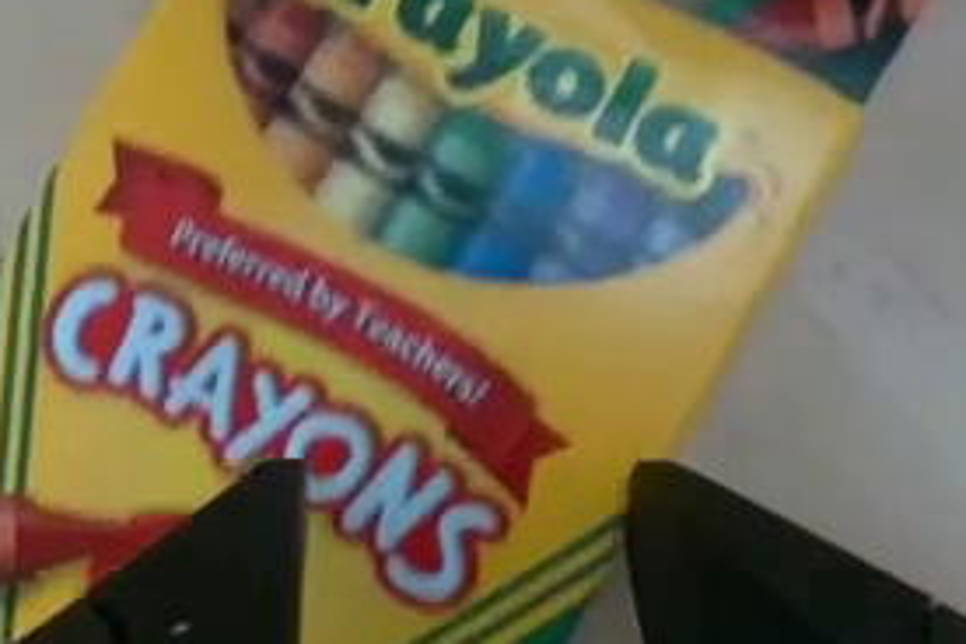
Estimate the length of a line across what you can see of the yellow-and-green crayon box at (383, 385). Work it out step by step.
Physical size ~ 6.9 cm
Edges: (46, 187), (613, 521)
Size in pixels = sqrt((613 - 46)**2 + (521 - 187)**2) = 658 px
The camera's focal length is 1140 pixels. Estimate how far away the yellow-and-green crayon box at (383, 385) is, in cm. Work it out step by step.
Distance from the camera = focal length * physical size / size in pixels = 1140 * 6.9 / 658 = 12.0 cm
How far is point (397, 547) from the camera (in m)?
0.112
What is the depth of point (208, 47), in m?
0.121
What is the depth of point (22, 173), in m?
0.133
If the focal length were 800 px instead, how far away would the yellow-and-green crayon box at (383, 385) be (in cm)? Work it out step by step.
Distance from the camera = focal length * physical size / size in pixels = 800 * 6.9 / 658 = 8.4 cm
